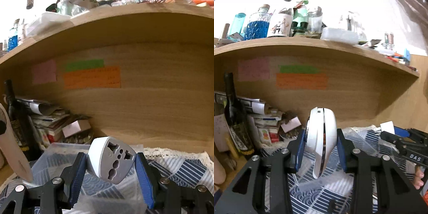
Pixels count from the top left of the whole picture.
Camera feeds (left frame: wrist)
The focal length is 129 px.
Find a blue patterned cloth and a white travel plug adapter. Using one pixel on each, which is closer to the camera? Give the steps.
Blue patterned cloth: pixel (180, 170), depth ≈ 29.8 cm
White travel plug adapter: pixel (111, 164), depth ≈ 10.4 cm
Comparison: 10.4 < 29.8
Closer to the camera: white travel plug adapter
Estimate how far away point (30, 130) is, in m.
0.380
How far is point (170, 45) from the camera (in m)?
0.265
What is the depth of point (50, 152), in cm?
32.9
